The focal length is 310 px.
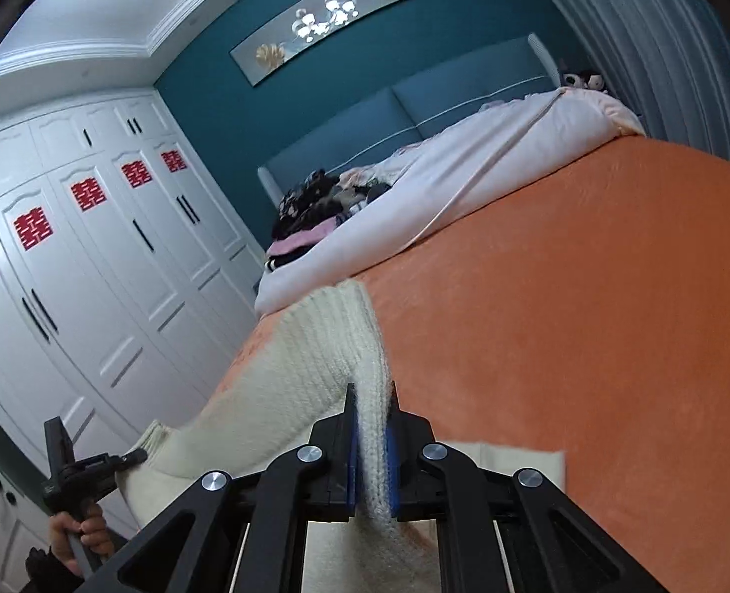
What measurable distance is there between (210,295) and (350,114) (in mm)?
1298

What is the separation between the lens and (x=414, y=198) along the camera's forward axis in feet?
2.916

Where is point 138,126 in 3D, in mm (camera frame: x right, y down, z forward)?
(-1525, -1186, 1441)

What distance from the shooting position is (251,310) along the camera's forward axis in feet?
6.110

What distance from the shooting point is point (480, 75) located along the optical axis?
128.9 centimetres

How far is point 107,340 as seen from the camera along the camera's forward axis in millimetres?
1000

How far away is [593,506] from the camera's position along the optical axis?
0.155 m

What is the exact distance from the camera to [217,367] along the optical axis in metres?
1.482

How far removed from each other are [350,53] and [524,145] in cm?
124.1

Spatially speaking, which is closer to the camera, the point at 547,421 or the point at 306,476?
the point at 306,476

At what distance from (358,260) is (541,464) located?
2.619 feet

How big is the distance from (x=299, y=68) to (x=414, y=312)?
69.33 inches

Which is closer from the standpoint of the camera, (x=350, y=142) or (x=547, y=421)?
(x=547, y=421)

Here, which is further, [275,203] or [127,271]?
[275,203]

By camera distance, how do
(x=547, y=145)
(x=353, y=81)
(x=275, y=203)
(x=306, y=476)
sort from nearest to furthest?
(x=306, y=476)
(x=547, y=145)
(x=353, y=81)
(x=275, y=203)

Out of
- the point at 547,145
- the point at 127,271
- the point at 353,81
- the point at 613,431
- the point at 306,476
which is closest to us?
the point at 306,476

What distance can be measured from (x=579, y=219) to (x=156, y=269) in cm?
176.0

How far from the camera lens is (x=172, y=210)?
1571 millimetres

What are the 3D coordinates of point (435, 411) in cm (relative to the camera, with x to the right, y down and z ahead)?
(8.7, 14.1, 35.5)

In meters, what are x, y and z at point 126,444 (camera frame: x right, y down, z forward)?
(-0.995, 0.589, 0.886)

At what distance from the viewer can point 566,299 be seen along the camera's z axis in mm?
383

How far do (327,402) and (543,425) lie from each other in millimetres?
237

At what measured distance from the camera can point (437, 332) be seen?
493 mm
